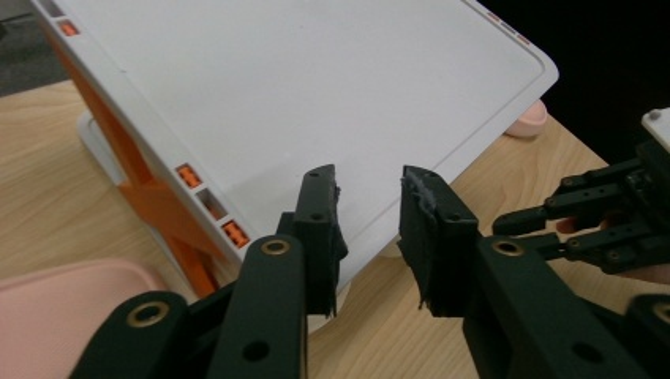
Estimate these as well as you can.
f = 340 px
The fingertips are 19 centimetres off the table.
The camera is 28 centimetres above the table.
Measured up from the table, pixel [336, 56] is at 17 centimetres.
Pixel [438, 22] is 17 centimetres above the table.
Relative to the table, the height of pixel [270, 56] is 17 centimetres.
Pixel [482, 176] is 0 centimetres above the table.
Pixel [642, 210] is 14 centimetres above the table.
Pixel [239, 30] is 17 centimetres above the table.
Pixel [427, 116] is 17 centimetres above the table.
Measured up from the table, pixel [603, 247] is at 12 centimetres.
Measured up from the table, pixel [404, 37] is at 17 centimetres.
